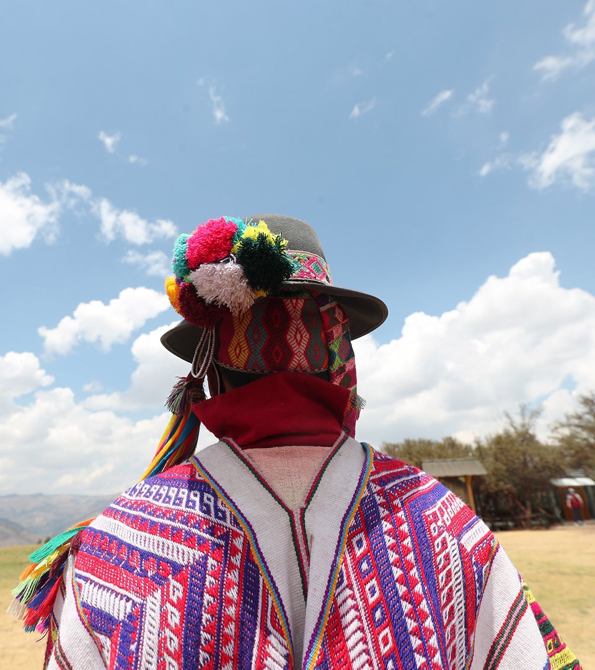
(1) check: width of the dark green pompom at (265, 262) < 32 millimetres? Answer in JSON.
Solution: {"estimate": false}
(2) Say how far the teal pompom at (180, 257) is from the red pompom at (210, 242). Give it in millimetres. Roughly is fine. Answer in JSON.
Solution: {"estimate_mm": 53}
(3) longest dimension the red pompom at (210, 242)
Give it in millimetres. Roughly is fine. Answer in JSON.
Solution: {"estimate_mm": 75}
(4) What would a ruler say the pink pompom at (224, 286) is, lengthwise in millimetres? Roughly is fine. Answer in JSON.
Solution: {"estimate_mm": 81}
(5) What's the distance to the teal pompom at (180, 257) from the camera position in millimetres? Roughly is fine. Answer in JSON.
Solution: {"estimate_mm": 816}
